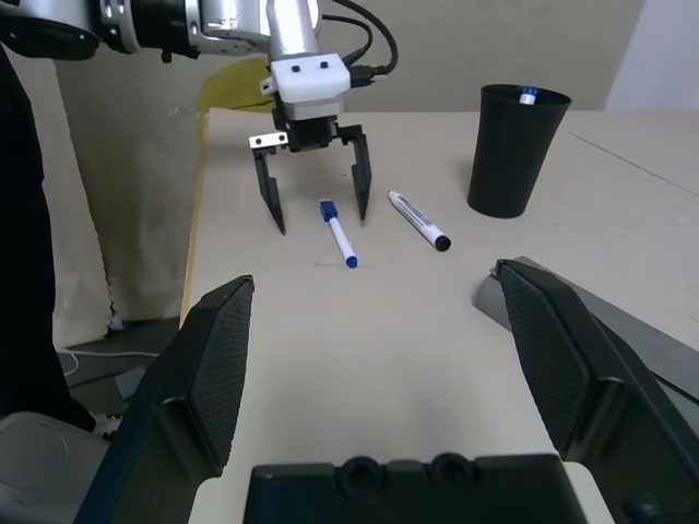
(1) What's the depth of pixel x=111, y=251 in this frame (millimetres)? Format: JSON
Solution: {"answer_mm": 1207}
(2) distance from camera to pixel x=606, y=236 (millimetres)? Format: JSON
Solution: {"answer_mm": 437}
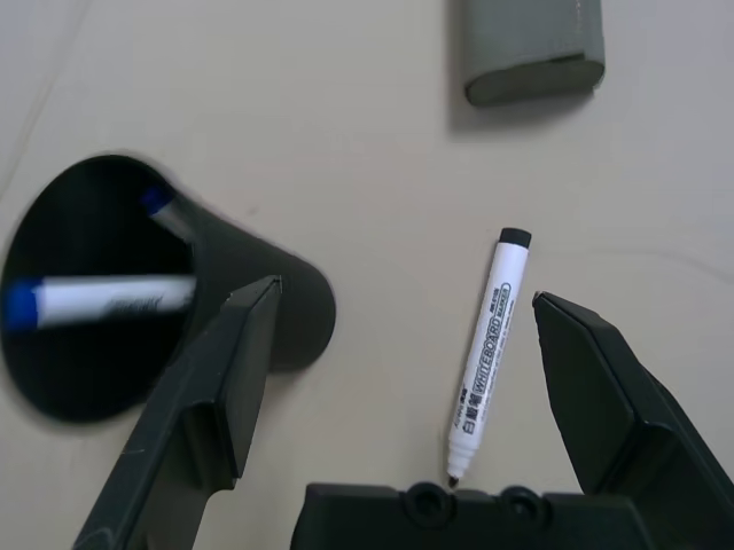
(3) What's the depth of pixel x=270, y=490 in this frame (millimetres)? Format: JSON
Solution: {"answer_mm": 241}
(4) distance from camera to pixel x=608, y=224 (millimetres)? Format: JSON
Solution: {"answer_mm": 206}
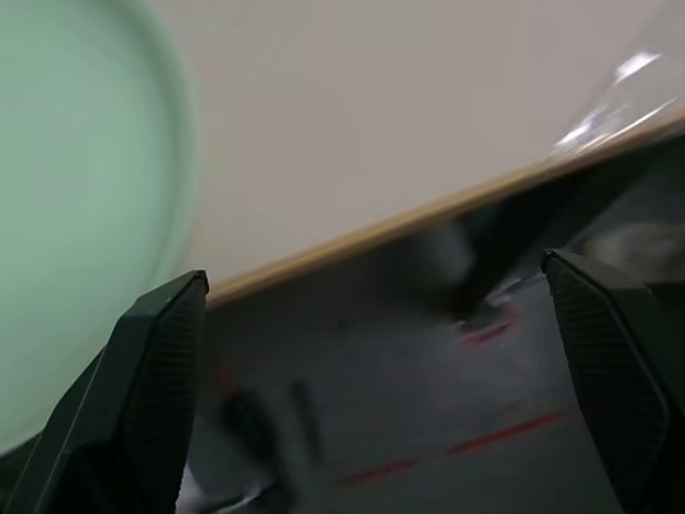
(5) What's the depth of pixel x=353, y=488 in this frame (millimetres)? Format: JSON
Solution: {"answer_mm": 825}
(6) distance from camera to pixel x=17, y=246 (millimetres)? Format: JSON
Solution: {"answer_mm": 220}
